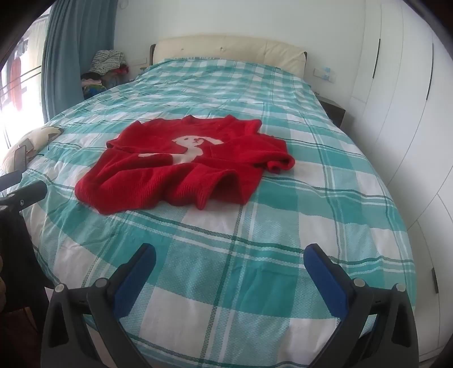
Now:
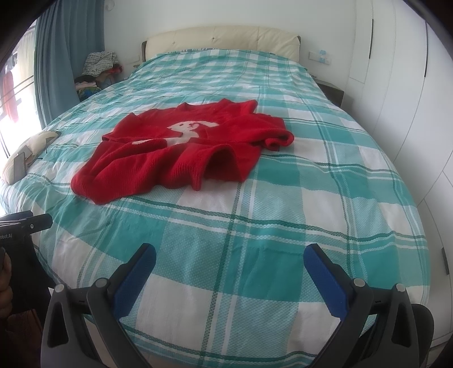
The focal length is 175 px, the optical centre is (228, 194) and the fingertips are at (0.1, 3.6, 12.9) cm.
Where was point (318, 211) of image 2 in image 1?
[312, 236]
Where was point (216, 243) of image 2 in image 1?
[217, 262]
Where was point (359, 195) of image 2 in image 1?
[352, 221]
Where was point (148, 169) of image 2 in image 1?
[154, 185]
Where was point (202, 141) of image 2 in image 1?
[207, 161]
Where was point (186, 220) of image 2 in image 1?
[190, 239]
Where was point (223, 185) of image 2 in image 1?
[226, 206]
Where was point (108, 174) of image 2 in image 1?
[113, 184]
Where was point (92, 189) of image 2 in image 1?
[97, 197]
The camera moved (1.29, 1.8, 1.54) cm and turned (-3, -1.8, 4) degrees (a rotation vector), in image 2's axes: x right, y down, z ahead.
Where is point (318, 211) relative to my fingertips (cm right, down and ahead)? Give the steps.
Match in image 1: (312, 236)
Lens distortion: too large to triangulate
Depth by eye ≈ 22.6 cm
Right of the camera ≈ 12.8 cm
Down from the camera ≈ 2.4 cm
Offset = (right, down, depth) − fingertips = (12.8, 2.4, 22.6) − (0.1, 3.6, 12.9) = (12.7, -1.2, 9.7) cm
Is that point where the fingertips would close? no
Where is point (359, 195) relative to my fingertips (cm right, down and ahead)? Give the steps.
Match in image 1: (352, 221)
Lens distortion: too large to triangulate
Depth by eye ≈ 24.4 cm
Right of the camera ≈ 23.0 cm
Down from the camera ≈ 0.1 cm
Offset = (right, down, depth) − fingertips = (23.0, 0.1, 24.4) − (0.1, 3.6, 12.9) = (22.9, -3.5, 11.5) cm
Is that point where the fingertips would close? no
